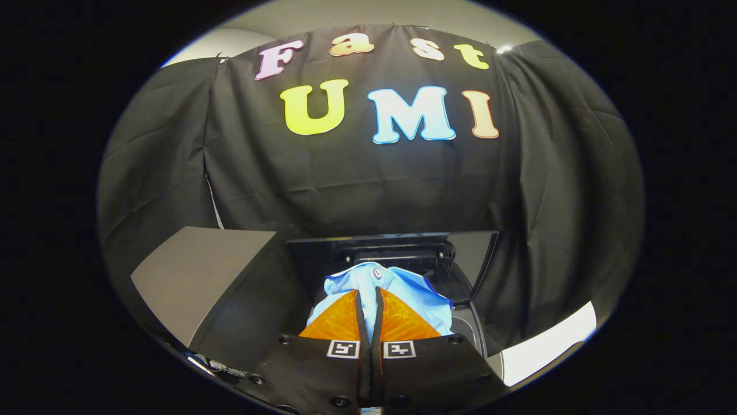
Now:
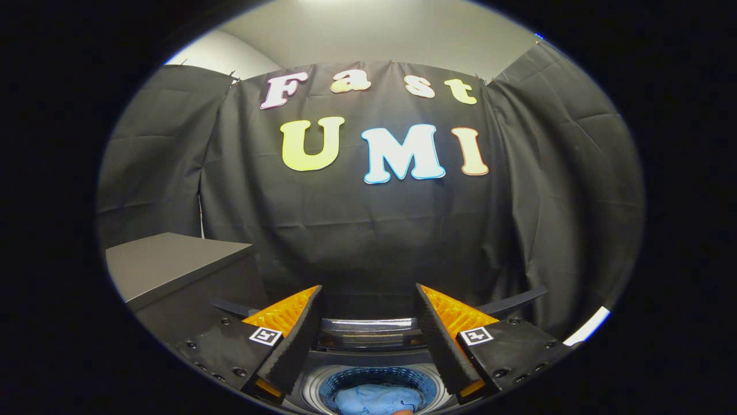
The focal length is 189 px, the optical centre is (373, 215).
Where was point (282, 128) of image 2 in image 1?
[282, 95]
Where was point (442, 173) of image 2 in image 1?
[452, 135]
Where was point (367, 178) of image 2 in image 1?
[376, 139]
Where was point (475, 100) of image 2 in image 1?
[487, 66]
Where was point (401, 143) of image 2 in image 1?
[409, 104]
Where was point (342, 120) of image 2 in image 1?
[345, 82]
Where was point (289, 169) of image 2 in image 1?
[294, 134]
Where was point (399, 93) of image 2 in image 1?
[405, 55]
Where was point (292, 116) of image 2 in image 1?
[291, 82]
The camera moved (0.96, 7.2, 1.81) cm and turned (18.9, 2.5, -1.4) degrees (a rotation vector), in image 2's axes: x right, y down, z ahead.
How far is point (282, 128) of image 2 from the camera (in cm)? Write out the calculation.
Same point in image 1: (282, 95)
Lens distortion: too large to triangulate
Depth by eye ≈ 76.7 cm
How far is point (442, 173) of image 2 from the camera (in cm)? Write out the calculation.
Same point in image 1: (452, 135)
Lens distortion: too large to triangulate
Depth by eye ≈ 76.7 cm
